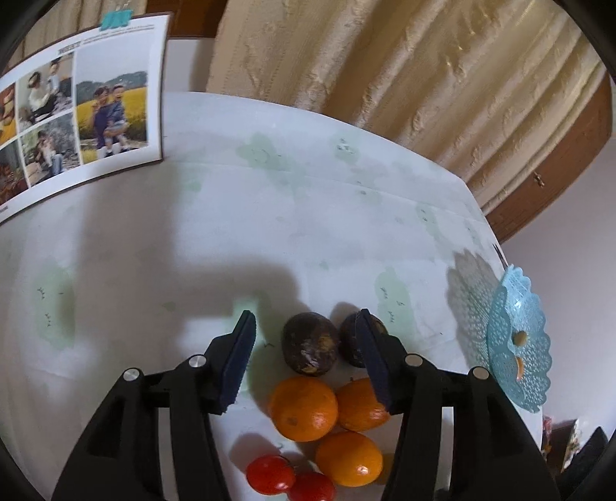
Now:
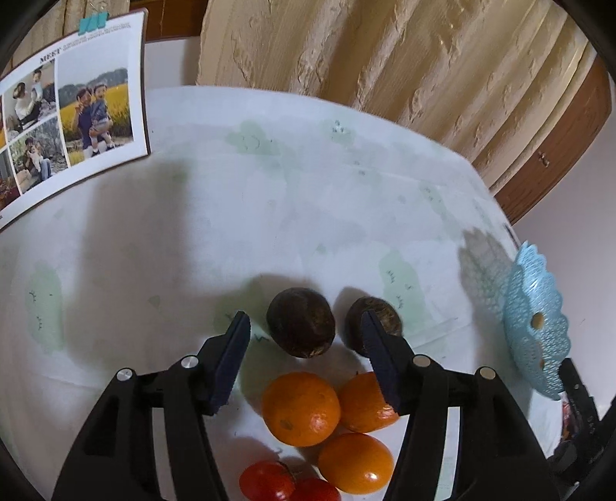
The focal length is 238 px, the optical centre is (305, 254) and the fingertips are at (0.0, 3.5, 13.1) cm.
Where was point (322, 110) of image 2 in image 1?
[329, 127]
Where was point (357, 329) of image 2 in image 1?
[349, 338]
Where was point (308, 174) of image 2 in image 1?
[314, 191]
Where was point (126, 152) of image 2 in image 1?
[139, 155]
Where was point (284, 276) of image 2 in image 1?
[289, 288]
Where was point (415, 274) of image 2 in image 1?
[407, 292]
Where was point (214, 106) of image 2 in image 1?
[226, 116]
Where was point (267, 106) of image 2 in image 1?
[278, 120]
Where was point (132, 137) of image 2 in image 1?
[147, 142]
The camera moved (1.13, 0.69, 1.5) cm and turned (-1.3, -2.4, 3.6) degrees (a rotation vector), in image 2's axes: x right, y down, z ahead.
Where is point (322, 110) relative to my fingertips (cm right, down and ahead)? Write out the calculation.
In image 1: (329, 127)
Lens distortion: too large to triangulate
Depth ≈ 26.8 cm
Right of the camera ≈ 2.2 cm
Down from the camera ≈ -18.8 cm
Offset = (right, down, depth) - fingertips = (2.2, -18.8, 26.8) - (0.0, 3.5, 13.1) = (2.2, -22.3, 13.7) cm
Between the fingers? no
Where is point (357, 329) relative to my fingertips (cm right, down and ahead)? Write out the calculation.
In image 1: (349, 338)
Lens distortion: too large to triangulate
Depth ≈ 13.9 cm
Right of the camera ≈ 3.2 cm
Down from the camera ≈ 4.6 cm
Offset = (right, down, depth) - fingertips = (3.2, 4.6, 13.9) - (0.0, 3.5, 13.1) = (3.2, 1.1, 0.8) cm
Between the fingers? maybe
